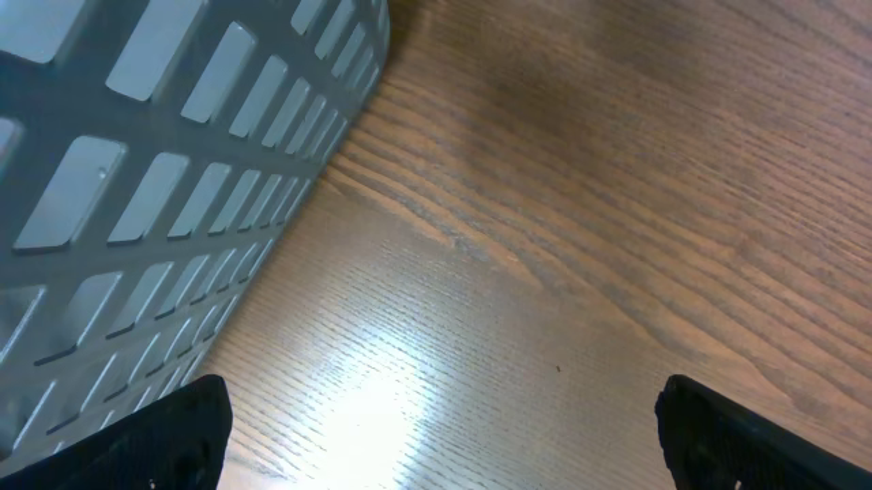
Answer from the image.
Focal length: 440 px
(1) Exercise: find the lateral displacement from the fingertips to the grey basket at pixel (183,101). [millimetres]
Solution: 60 mm left, roughly.
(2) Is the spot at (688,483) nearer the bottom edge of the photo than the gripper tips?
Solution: Yes.
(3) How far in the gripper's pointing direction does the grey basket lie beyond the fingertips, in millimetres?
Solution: Close to 37 mm.
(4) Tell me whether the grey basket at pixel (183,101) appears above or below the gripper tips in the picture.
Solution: In the picture, the grey basket at pixel (183,101) is above the gripper tips.
